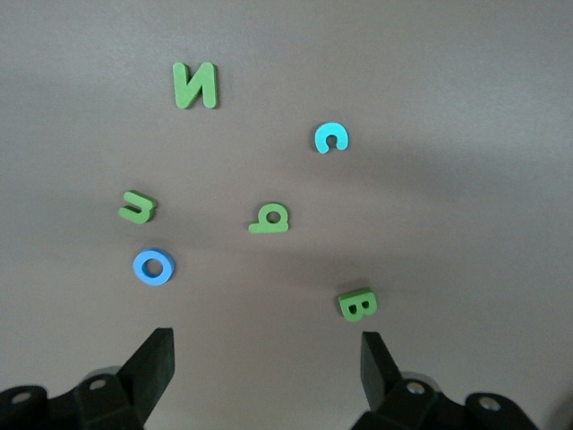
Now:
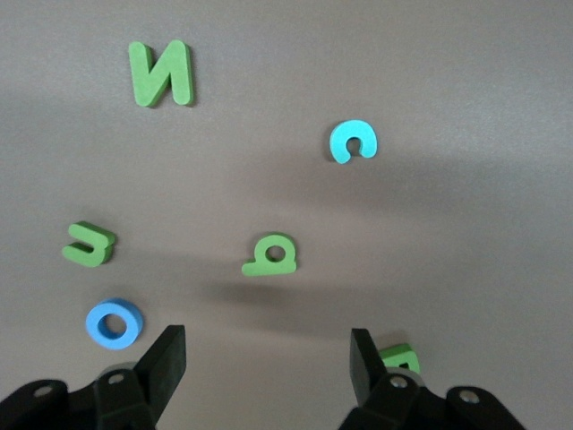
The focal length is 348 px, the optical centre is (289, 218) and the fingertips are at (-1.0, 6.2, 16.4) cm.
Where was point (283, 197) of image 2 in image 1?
[280, 176]
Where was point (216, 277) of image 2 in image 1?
[229, 234]
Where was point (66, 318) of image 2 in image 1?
[118, 261]
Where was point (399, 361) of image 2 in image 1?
[361, 300]
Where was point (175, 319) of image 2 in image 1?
[197, 264]
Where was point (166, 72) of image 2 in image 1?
[199, 84]
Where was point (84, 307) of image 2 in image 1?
[132, 253]
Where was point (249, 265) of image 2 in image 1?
[254, 225]
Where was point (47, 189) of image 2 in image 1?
[108, 166]
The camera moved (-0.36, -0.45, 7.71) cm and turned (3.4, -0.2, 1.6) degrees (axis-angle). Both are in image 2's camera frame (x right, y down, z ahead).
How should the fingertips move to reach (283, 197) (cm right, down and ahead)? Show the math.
Match in image 1: (280, 176)
Lens distortion: small
With the camera's turn undone = (280, 176) rotated by (-3.4, 0.2, -1.6) degrees = (280, 197)
Disparity in x = 280 - 283 = -3 px, too small to triangulate
Estimated depth: about 20.2 cm
Right of the camera = (x - centre x) * depth / focal length = (283 - 289) * 20.2 / 348 = -0.3 cm
Down from the camera = (y - centre y) * depth / focal length = (197 - 218) * 20.2 / 348 = -1.2 cm
Offset = (right, down, depth) - fingertips = (-0.3, -1.2, 20.2) - (-1.0, 6.2, 16.4) = (0.7, -7.4, 3.8) cm
Between the fingers? no
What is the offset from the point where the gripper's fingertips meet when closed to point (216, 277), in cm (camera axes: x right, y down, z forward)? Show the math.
Match in image 1: (229, 234)
Lens distortion: small
With the camera's turn undone = (229, 234) rotated by (-3.4, 0.2, -1.6) degrees = (231, 256)
Disparity in y = 256 - 277 = -21 px
Pixels from centre = 256 - 218 = 38 px
Depth = (focal length * move down - pixels from centre * move ahead) / disparity = (348 * (-0.45) - 38 * 7.71) / (-21) = (-156.6 - 292.98) / (-21) = -449.58 / (-21) = 21.4 cm
Right of the camera = (x - centre x) * depth / focal length = (216 - 289) * 21.4 / 348 = -4.5 cm
Down from the camera = (y - centre y) * depth / focal length = (277 - 218) * 21.4 / 348 = 3.6 cm
Offset = (right, down, depth) - fingertips = (-4.5, 3.6, 21.4) - (-1.0, 6.2, 16.4) = (-3.5, -2.6, 5.0) cm
Between the fingers? no
